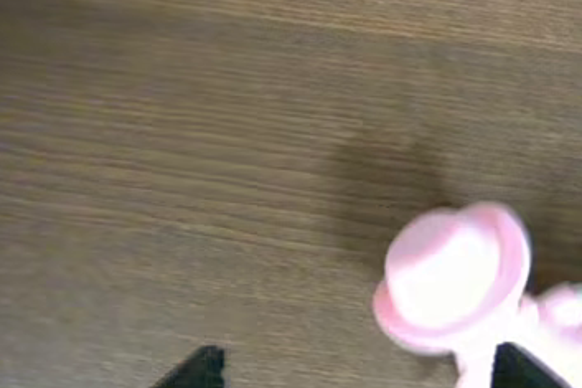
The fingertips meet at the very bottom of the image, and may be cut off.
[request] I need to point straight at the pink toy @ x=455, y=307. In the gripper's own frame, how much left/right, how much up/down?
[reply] Right: 30 millimeters and down: 39 millimeters.
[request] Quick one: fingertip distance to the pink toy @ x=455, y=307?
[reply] 82 millimeters.
